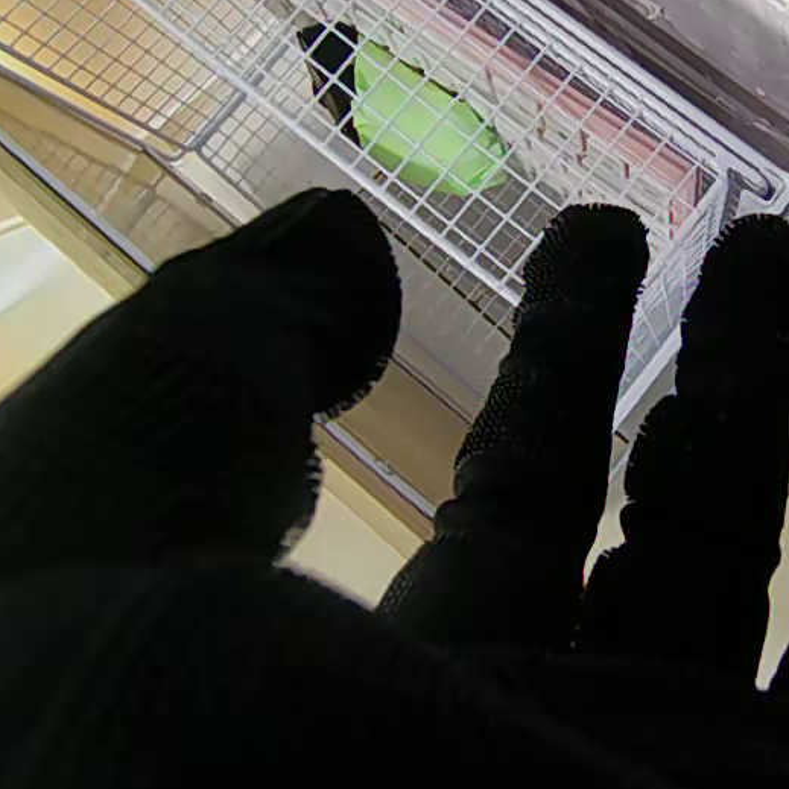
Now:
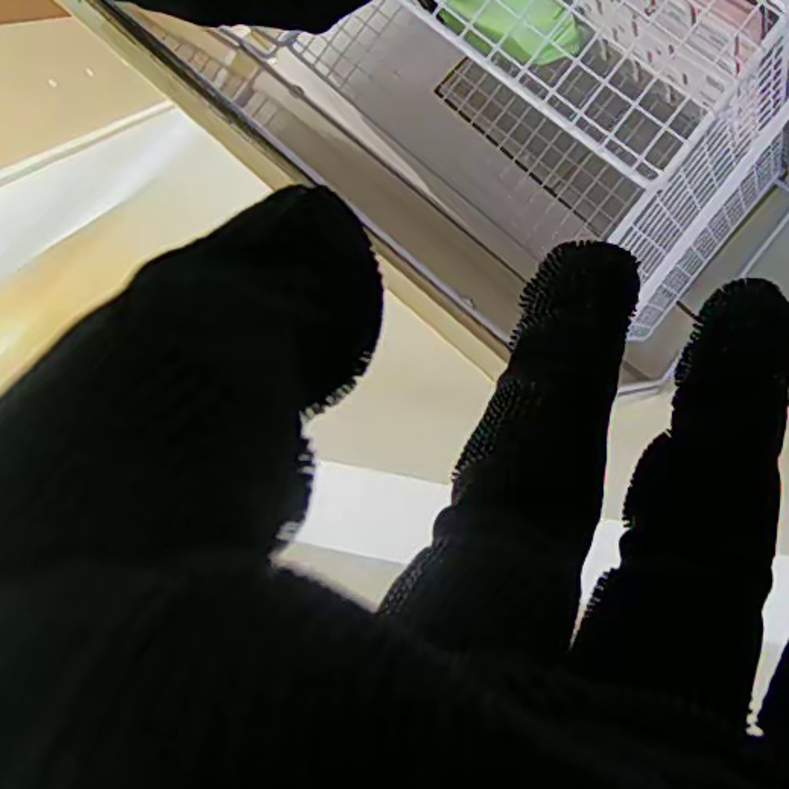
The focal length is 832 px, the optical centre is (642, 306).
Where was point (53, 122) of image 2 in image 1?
out of view
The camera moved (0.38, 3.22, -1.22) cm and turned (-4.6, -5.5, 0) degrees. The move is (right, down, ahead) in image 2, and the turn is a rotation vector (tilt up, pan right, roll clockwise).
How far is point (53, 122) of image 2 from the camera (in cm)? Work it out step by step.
Match in image 1: out of view, so can't triangulate
Depth ≈ 64.3 cm
